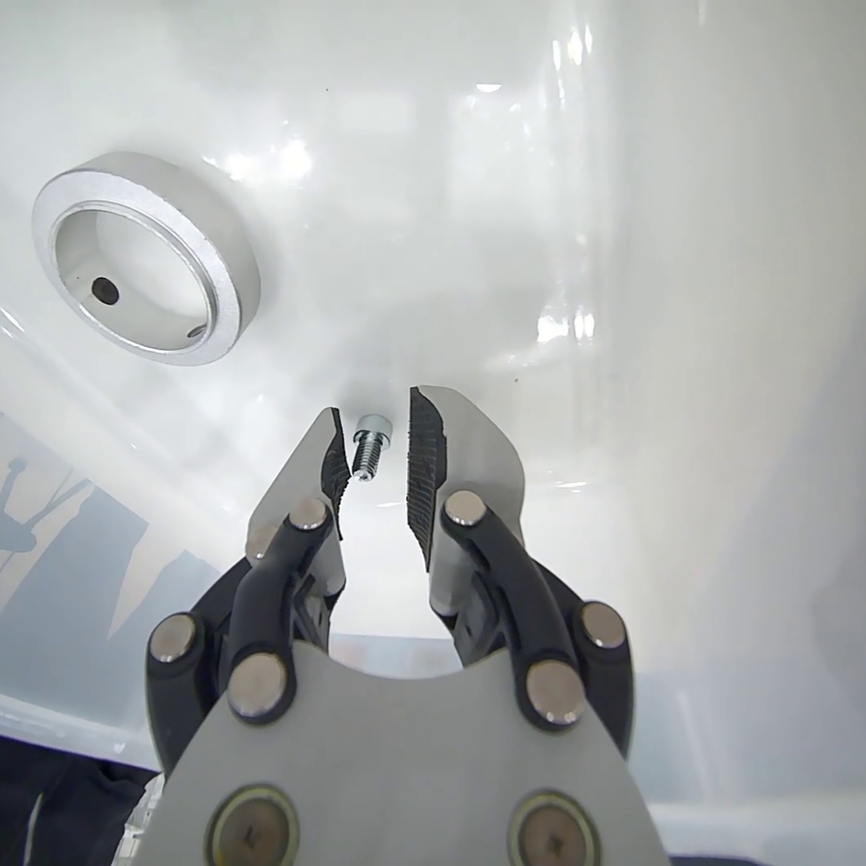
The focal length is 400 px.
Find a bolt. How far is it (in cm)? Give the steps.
Pixel: (366, 452)
Endpoints: (360, 481), (378, 414)
Span in pixels = sqrt((378 - 360)**2 + (481 - 414)**2) = 69 px
Real span ~ 2.3 cm
Depth = focal length * real span / span in pixels = 400 * 2.3 / 69 = 13.3 cm
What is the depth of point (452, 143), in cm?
7.5
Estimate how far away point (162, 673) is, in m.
0.06
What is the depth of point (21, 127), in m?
0.08
